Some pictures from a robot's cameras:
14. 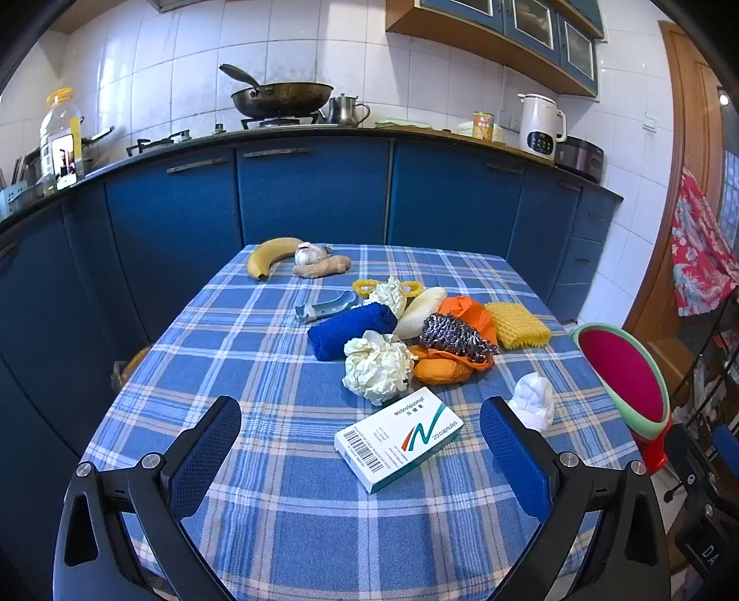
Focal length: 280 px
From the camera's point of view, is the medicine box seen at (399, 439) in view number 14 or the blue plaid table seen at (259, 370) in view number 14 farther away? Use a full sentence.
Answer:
Of the blue plaid table seen at (259, 370) in view number 14 and the medicine box seen at (399, 439) in view number 14, the one sitting further away is the blue plaid table.
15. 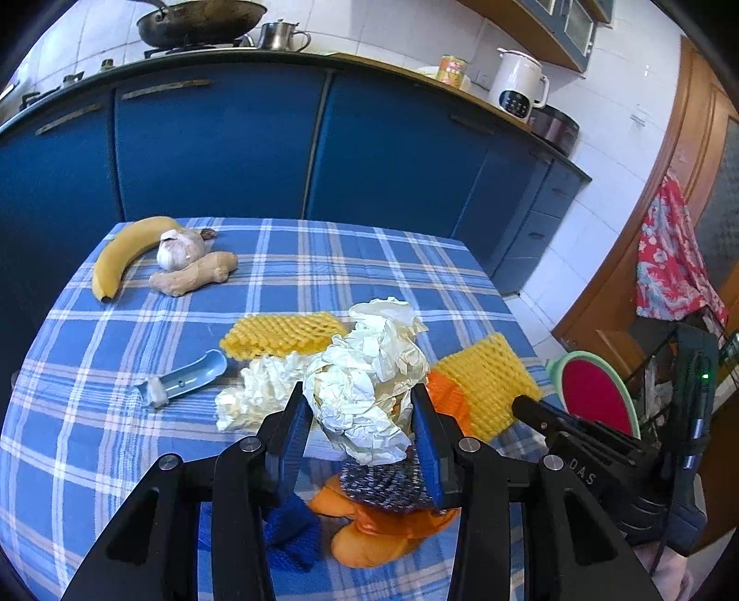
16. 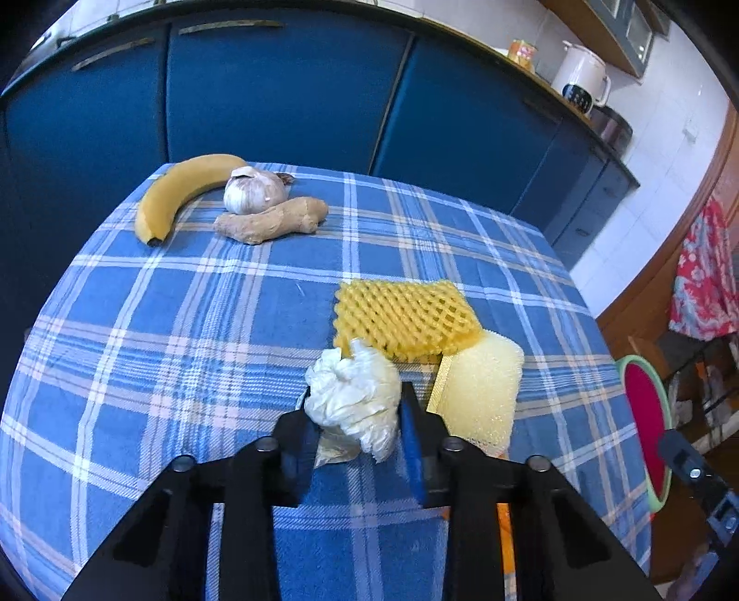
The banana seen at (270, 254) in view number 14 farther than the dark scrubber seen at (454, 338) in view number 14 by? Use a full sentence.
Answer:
The camera's distance to the banana seen at (270, 254) in view number 14 is greater than its distance to the dark scrubber seen at (454, 338) in view number 14 by 20 cm.
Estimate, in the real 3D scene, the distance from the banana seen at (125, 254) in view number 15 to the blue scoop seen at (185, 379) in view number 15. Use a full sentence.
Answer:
From the banana seen at (125, 254) in view number 15 to the blue scoop seen at (185, 379) in view number 15 it is 18 cm.
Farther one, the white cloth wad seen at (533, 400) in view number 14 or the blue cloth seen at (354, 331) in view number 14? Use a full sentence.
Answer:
Between the white cloth wad seen at (533, 400) in view number 14 and the blue cloth seen at (354, 331) in view number 14, the more distant from the lens is the blue cloth.
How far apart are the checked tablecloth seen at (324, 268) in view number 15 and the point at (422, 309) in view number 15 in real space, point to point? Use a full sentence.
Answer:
A straight line from the checked tablecloth seen at (324, 268) in view number 15 to the point at (422, 309) in view number 15 would be 11 cm long.
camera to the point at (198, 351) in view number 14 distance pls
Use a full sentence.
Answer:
The z-distance from the camera to the point at (198, 351) in view number 14 is 28 cm.
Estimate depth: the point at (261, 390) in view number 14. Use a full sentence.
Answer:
The distance between the camera and the point at (261, 390) in view number 14 comes out to 25 cm.
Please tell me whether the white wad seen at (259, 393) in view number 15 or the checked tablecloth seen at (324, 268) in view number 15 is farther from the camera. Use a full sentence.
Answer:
Between the white wad seen at (259, 393) in view number 15 and the checked tablecloth seen at (324, 268) in view number 15, the one lying at greater depth is the checked tablecloth.
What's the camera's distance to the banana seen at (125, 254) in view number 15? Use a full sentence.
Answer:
The range from the camera to the banana seen at (125, 254) in view number 15 is 22 cm.
